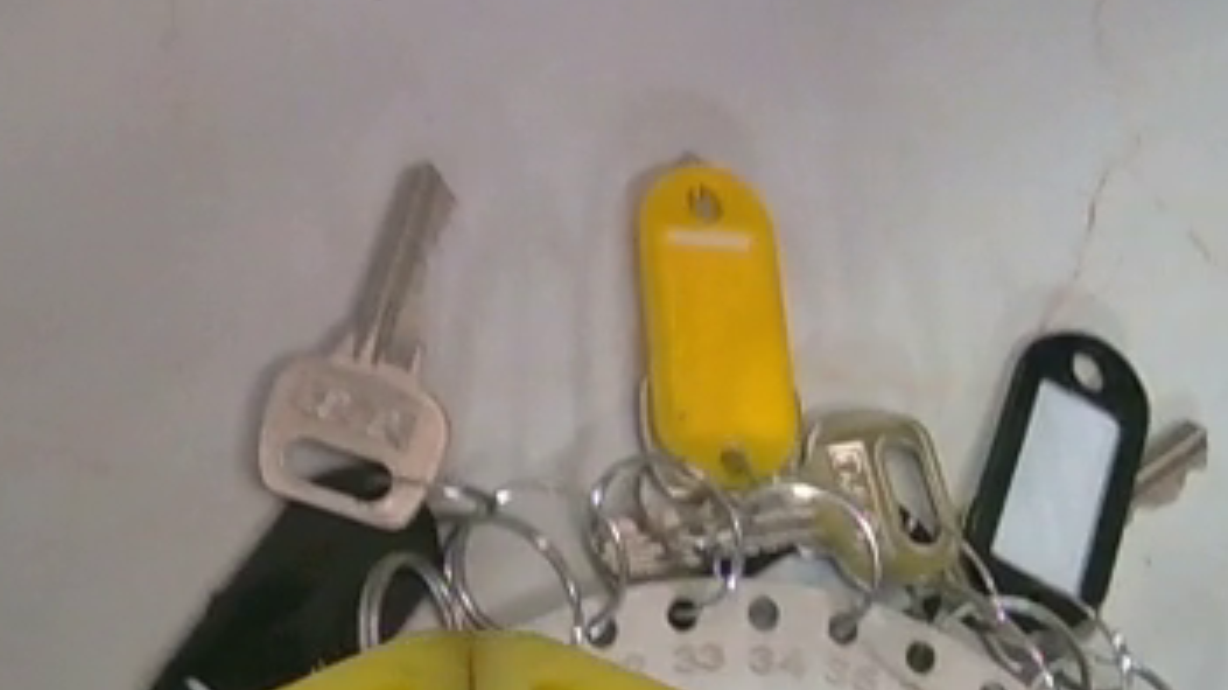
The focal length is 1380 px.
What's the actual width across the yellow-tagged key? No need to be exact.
2 centimetres.
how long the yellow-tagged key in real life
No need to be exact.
5 centimetres.
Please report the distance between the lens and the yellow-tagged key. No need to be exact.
20 centimetres.
